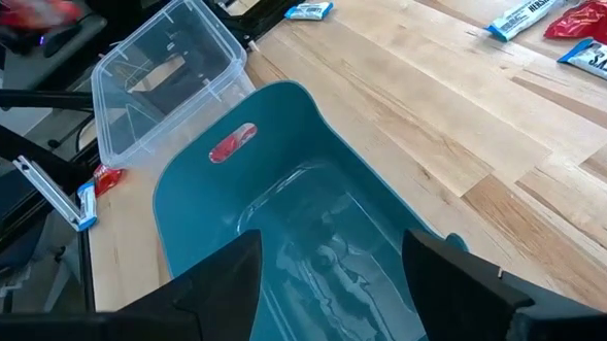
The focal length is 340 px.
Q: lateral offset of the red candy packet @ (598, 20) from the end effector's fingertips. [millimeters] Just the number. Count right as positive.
283
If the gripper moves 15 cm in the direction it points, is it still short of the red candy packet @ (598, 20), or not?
yes
